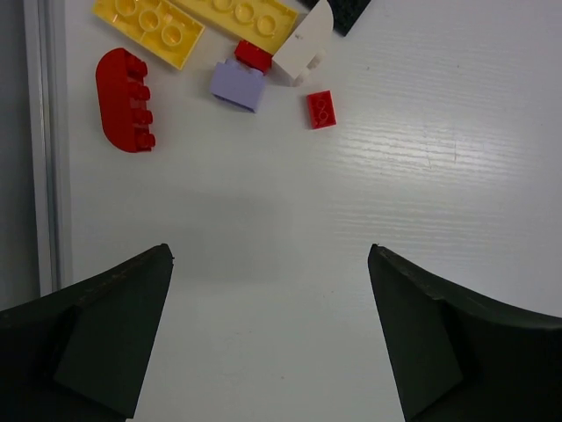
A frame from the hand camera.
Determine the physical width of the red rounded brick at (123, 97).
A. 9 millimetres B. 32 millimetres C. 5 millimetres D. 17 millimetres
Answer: B
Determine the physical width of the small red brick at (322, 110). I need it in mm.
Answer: 17 millimetres.
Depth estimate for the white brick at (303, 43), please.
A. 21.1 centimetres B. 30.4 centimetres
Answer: A
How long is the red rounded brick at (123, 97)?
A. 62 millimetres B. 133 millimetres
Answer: A
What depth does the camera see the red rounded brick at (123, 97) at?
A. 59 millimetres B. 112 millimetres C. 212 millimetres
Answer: C
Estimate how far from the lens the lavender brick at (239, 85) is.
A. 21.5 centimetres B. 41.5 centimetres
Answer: A
